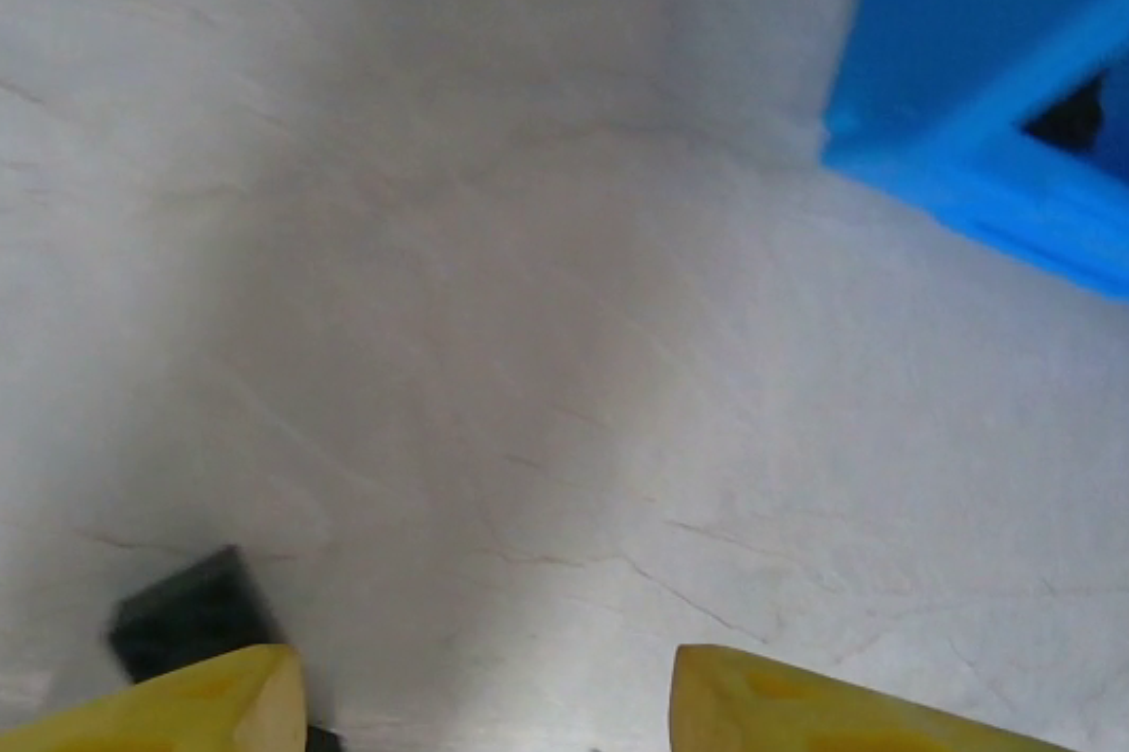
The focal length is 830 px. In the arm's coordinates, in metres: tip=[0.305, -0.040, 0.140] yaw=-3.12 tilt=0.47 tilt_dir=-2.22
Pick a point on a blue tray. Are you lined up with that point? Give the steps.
Blue tray: pixel (969, 119)
Spot straight below the gripper: (333, 474)
Offset right in the image: about 0.122 m
Offset up in the image: about 0.079 m
Image right, in the arm's axes = (cos(yaw), sin(yaw)) = (cos(-3.12), sin(-3.12)) = (-1.000, -0.022)
Image up, in the arm's axes = (-sin(yaw), cos(yaw)) = (0.022, -1.000)
Move = offset right * image right + offset up * image up = 0.122 * (-1.000, -0.022) + 0.079 * (0.022, -1.000) = (-0.120, -0.082) m
Goal = tip + move = (0.305, -0.040) + (-0.120, -0.082) = (0.185, -0.122) m
Distance to move = sqrt((-0.120)^2 + (-0.082)^2) = 0.145 m
Lined up (within 0.02 m)? 0.145 >= 0.02, so no
